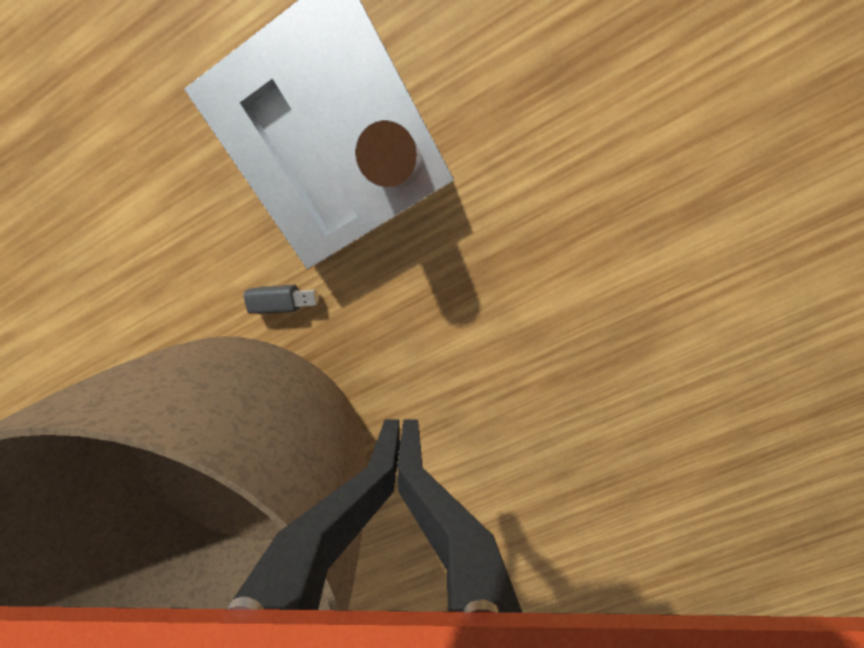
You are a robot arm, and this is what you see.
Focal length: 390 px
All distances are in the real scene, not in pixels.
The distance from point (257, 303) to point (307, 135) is 9.2 centimetres.
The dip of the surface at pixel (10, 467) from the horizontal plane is 88 deg.
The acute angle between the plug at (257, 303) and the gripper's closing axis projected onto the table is 4 deg.
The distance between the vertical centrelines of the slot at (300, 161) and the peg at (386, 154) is 4.6 centimetres.
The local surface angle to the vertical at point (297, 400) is 5 deg.
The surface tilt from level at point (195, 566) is 81 deg.
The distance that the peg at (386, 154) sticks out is 4.2 centimetres.
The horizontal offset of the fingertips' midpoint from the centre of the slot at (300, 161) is 10.0 centimetres.
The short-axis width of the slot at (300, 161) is 1.9 centimetres.
